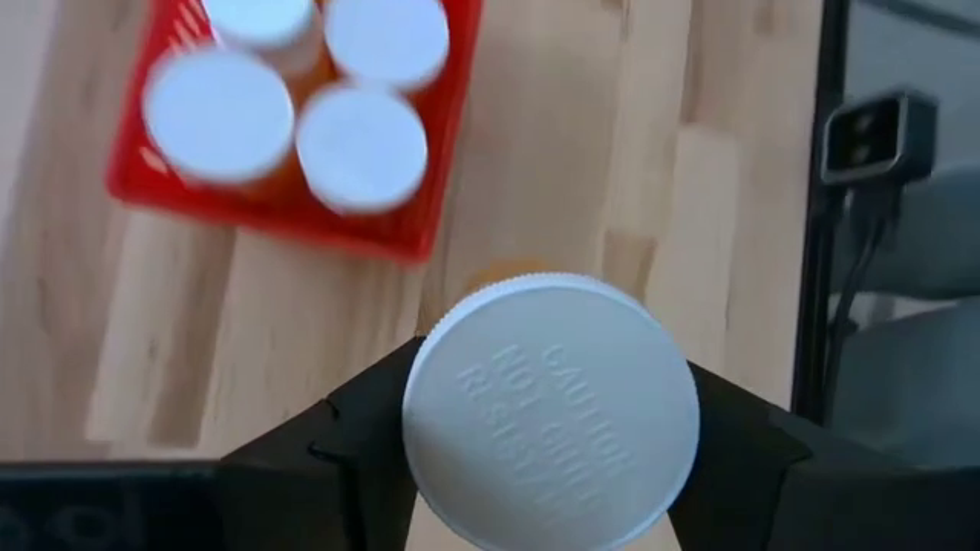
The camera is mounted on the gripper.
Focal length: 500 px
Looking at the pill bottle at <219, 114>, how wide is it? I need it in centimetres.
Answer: I'd estimate 4.5 centimetres.
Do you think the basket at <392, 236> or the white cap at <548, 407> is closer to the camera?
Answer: The white cap is closer to the camera.
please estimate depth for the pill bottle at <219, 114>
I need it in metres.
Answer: Roughly 0.162 metres from the viewpoint.
